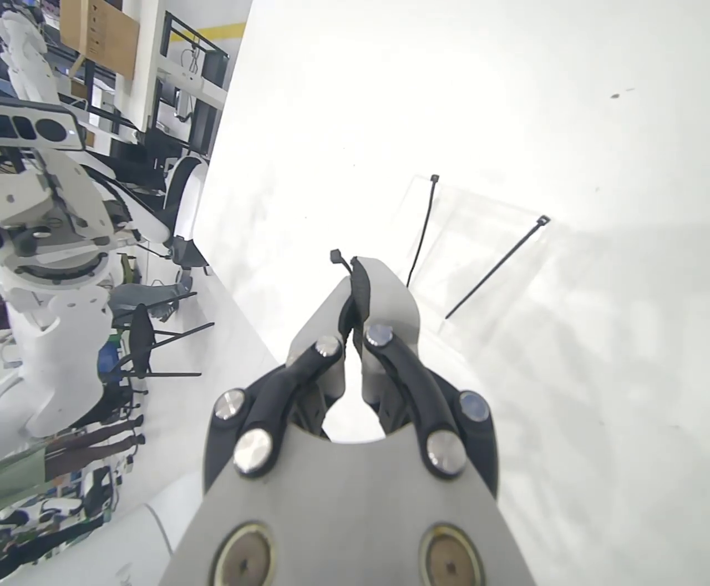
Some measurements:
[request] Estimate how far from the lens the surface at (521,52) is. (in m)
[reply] 0.177
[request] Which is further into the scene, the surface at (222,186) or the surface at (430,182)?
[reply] surface at (222,186)
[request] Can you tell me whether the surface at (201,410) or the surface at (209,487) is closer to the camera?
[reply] surface at (209,487)
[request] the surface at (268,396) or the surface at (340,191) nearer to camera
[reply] surface at (268,396)
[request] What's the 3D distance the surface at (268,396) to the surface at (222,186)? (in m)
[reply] 0.508
